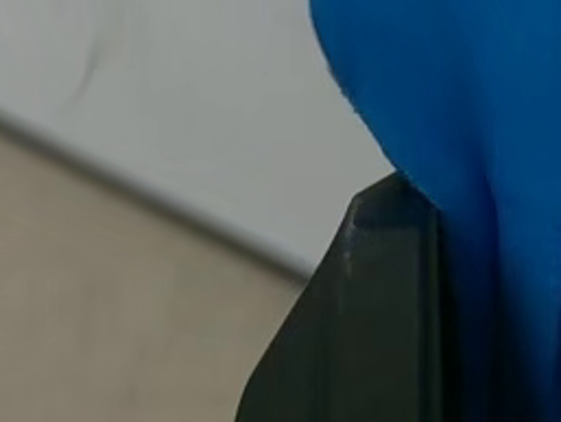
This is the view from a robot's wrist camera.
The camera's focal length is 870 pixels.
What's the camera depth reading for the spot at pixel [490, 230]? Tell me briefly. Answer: In this image, the depth of the spot at pixel [490, 230] is roughly 83 mm.
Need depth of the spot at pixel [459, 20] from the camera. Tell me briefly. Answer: The distance between the lens and the spot at pixel [459, 20] is 89 mm.
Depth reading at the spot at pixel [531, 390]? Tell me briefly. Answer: The spot at pixel [531, 390] appears at a camera distance of 80 mm.
